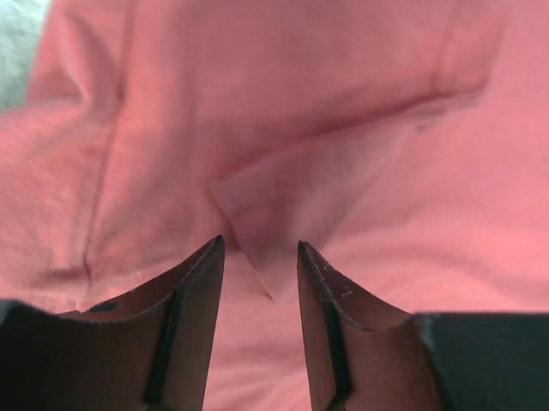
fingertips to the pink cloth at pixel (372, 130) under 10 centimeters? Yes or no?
Yes.

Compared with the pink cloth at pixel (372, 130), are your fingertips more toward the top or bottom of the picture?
Bottom.

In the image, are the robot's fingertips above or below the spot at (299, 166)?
Below.

